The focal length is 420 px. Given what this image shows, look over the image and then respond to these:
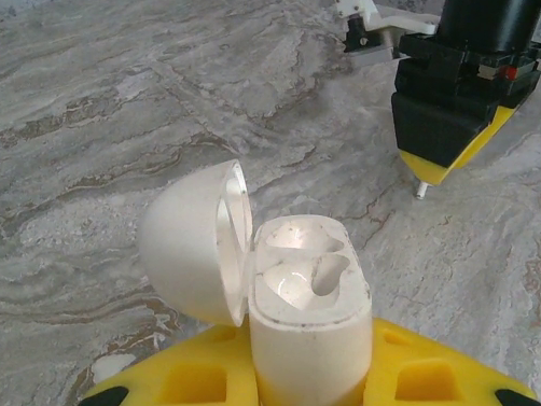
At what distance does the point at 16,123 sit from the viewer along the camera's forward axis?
38.3cm

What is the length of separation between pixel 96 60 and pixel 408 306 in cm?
40.5

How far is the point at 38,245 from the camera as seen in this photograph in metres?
0.29

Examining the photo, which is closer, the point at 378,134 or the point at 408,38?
the point at 408,38

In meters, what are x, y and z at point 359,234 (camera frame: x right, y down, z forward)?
(0.063, 0.022, 0.296)

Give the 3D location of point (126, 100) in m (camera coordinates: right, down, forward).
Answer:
(-0.136, -0.098, 0.410)

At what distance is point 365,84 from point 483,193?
179 millimetres

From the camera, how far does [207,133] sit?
376mm

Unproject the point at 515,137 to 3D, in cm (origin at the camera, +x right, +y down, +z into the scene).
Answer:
(23.1, -6.2, 37.7)

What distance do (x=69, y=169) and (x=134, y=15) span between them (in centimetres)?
30.0

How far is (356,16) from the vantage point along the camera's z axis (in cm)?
28.8

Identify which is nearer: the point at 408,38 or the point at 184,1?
the point at 408,38

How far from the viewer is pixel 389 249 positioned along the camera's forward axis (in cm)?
28.7

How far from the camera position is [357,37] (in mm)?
294

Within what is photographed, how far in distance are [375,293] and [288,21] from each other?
41.4cm

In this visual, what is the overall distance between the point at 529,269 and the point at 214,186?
275mm

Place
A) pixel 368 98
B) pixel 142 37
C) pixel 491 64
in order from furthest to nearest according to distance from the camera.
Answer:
pixel 142 37 → pixel 368 98 → pixel 491 64

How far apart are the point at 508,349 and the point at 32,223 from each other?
31.5cm

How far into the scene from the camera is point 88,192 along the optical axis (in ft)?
1.06

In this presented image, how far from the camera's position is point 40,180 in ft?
1.09

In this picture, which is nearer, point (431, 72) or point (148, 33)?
point (431, 72)

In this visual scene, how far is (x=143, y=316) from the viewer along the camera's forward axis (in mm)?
254

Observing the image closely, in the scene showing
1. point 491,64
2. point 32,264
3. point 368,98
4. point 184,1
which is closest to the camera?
point 491,64
